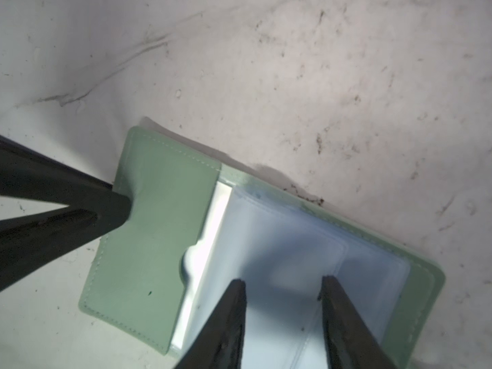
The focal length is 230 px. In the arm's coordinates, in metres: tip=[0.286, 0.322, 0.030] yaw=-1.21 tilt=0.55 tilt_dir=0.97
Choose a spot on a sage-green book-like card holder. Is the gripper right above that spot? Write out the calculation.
Sage-green book-like card holder: at (213, 227)
Going straight down, the gripper lands at: (289, 278)
Offset right in the image ≈ -0.039 m
Offset up in the image ≈ 0.018 m
Image right, in the arm's axes = (cos(yaw), sin(yaw)) = (cos(-1.21), sin(-1.21)) = (0.353, -0.936)
Image up, in the arm's axes = (-sin(yaw), cos(yaw)) = (0.936, 0.353)
Move = offset right × image right + offset up × image up = -0.039 × (0.353, -0.936) + 0.018 × (0.936, 0.353) = (0.003, 0.043) m
Target = tip + move = (0.286, 0.322) + (0.003, 0.043) = (0.289, 0.365) m
Length of the move = √(0.003² + 0.043²) = 0.043 m
Lined up (within 0.02 m)? 0.043 ≥ 0.02, so no
